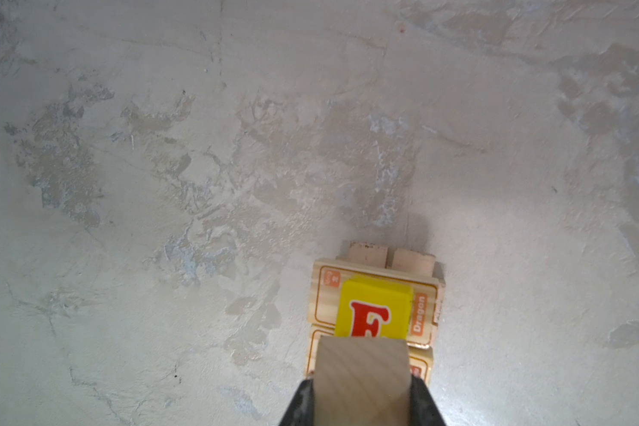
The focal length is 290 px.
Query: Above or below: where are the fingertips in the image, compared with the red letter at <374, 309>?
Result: below
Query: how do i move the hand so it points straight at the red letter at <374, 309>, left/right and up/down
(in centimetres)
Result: 0.7 right; 1.0 up
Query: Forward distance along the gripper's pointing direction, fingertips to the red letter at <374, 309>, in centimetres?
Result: 3.0
